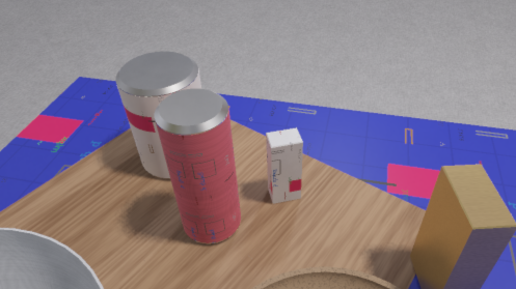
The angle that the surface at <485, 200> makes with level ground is 0°.
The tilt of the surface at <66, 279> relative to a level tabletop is 78°.
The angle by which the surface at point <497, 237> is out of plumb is 0°.
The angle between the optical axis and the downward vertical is 49°.
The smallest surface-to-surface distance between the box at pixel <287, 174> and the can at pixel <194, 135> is 3.3 centimetres.
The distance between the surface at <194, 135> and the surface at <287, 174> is 12.2 centimetres.
